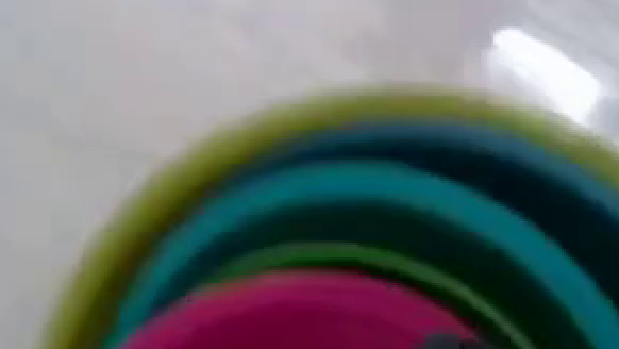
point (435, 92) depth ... 25 cm.
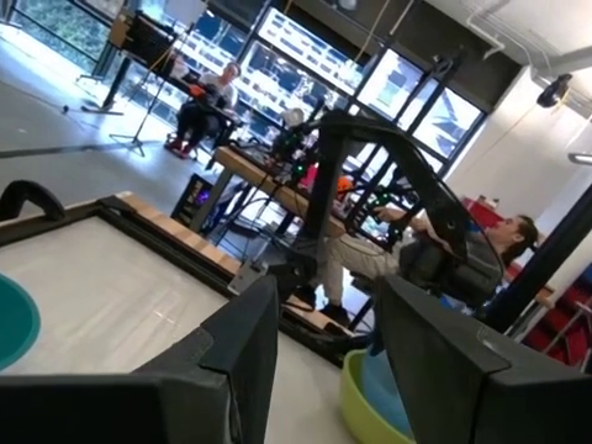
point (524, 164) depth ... 425 cm.
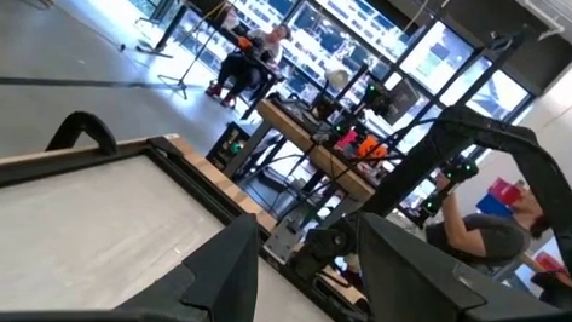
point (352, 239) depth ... 66 cm.
